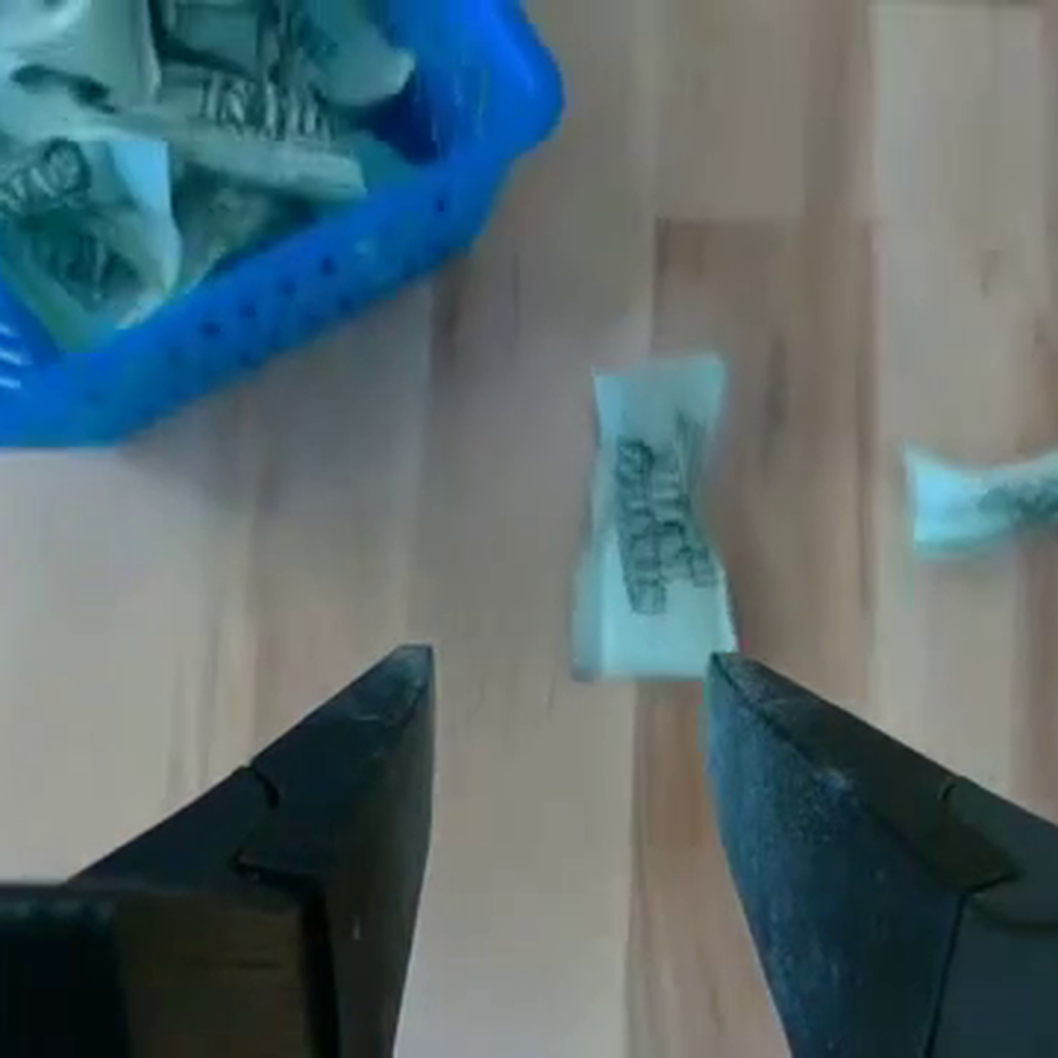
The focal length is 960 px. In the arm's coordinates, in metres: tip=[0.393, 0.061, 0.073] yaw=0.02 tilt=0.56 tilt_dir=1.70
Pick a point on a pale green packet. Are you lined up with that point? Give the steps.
Pale green packet: at (650, 627)
Going straight down, the gripper lands at: (578, 716)
Error right in the image: about 0.013 m
Error up in the image: about 0.017 m
Image right, in the arm's axes = (cos(yaw), sin(yaw)) = (cos(0.02), sin(0.02)) = (1.000, 0.020)
Image up, in the arm's axes = (-sin(yaw), cos(yaw)) = (-0.020, 1.000)
Move = error right * image right + error up * image up = 0.013 * (1.000, 0.020) + 0.017 * (-0.020, 1.000) = (0.013, 0.017) m
Goal = tip + move = (0.393, 0.061) + (0.013, 0.017) = (0.406, 0.078) m
Distance to move = sqrt(0.013^2 + 0.017^2) = 0.021 m
Lined up (within 0.02 m)? 0.021 >= 0.02, so no
